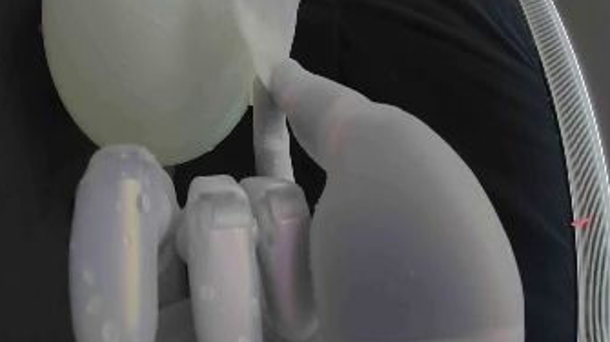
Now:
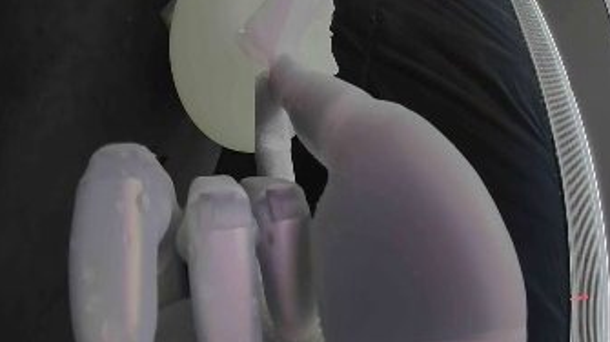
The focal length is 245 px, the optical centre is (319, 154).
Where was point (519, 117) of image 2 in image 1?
[504, 43]
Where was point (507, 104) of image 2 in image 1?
[490, 32]
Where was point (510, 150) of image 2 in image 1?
[499, 79]
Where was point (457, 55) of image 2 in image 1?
out of view
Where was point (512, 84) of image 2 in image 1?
[493, 10]
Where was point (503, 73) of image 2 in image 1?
[482, 0]
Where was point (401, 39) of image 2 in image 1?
out of view
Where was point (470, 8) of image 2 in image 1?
out of view
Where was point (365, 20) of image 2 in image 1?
out of view
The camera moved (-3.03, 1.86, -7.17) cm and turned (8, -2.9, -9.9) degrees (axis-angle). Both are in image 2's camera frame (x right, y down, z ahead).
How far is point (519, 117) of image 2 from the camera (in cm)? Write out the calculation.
In image 1: (504, 43)
Lens distortion: too large to triangulate
Estimated depth ≈ 111.6 cm
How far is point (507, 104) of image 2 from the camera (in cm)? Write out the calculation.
In image 1: (490, 32)
Lens distortion: too large to triangulate
Estimated depth ≈ 111.4 cm
